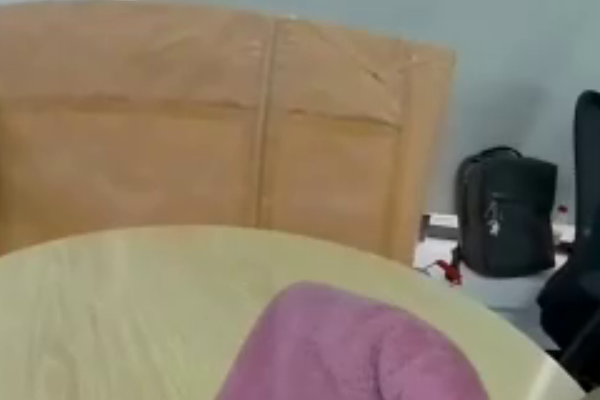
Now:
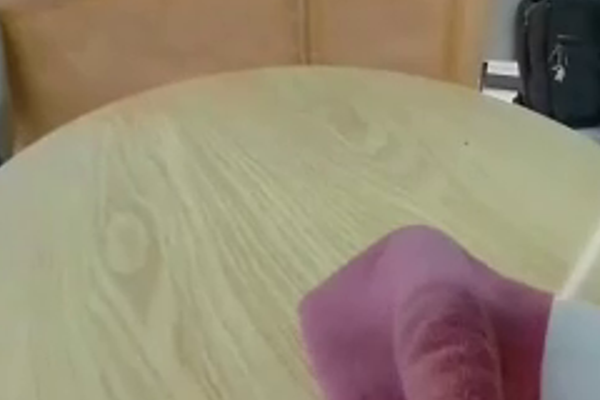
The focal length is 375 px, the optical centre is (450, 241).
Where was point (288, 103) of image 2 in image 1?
[216, 267]
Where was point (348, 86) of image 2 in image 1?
[274, 253]
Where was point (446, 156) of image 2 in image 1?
hidden
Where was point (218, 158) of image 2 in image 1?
[143, 316]
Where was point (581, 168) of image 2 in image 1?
[475, 342]
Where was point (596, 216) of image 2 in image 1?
hidden
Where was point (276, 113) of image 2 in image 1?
[202, 276]
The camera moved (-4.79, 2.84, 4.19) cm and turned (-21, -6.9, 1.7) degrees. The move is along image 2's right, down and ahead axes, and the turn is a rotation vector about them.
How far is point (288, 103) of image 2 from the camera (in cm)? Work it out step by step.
Same point in image 1: (216, 267)
Lens distortion: too large to triangulate
Depth ≈ 32.1 cm
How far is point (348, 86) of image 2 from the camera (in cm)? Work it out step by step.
Same point in image 1: (274, 253)
Lens distortion: too large to triangulate
Depth ≈ 36.5 cm
